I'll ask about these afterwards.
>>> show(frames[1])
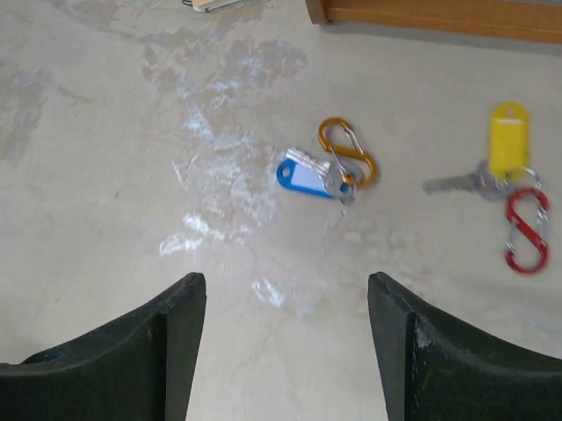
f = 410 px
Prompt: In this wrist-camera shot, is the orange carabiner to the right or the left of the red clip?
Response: Left

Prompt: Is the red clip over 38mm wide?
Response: No

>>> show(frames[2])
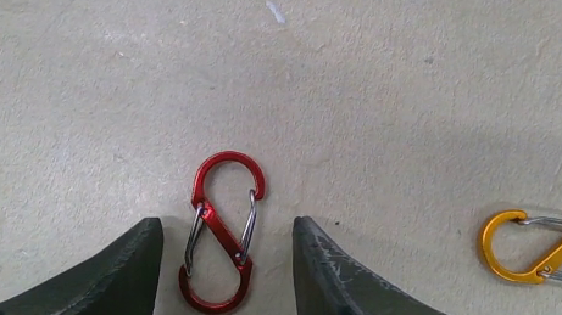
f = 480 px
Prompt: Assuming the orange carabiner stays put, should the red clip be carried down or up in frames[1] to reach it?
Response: Up

